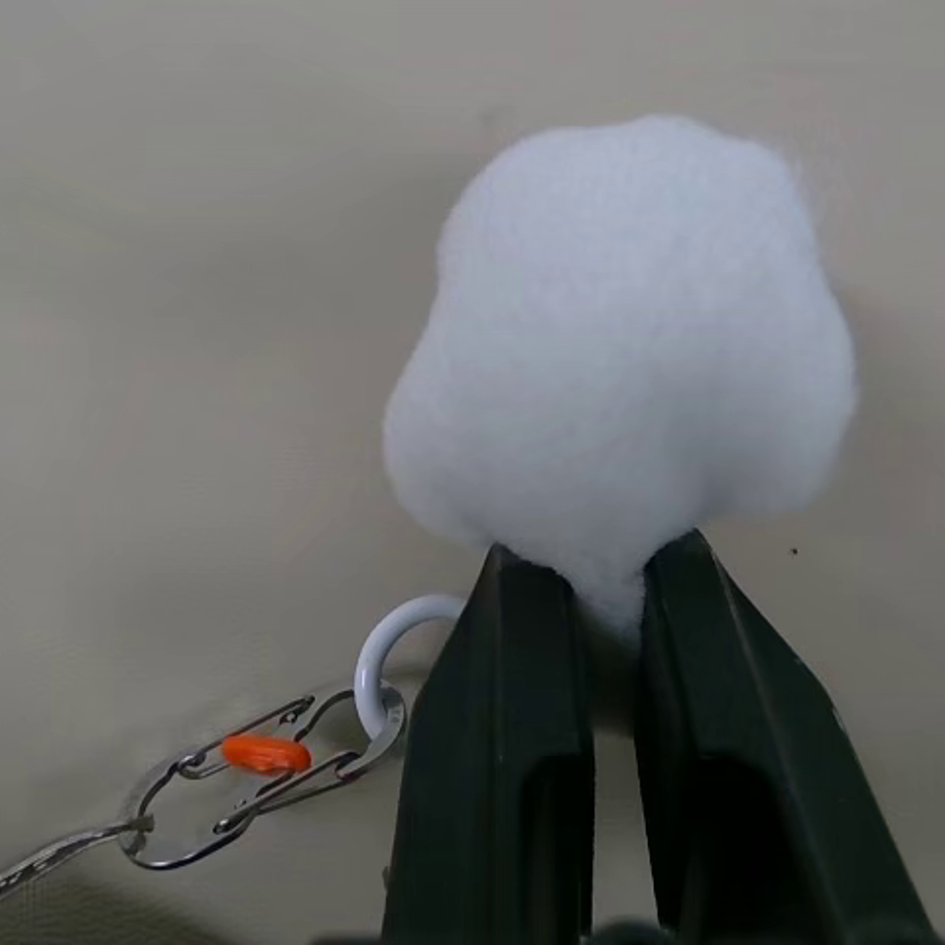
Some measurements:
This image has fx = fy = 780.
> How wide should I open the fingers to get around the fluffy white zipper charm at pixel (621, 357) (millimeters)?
about 43 millimeters
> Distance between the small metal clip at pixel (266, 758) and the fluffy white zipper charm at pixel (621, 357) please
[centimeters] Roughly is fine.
about 7 centimeters
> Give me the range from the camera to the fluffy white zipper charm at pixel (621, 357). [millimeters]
about 68 millimeters
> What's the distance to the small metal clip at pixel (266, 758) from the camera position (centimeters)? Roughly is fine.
about 10 centimeters
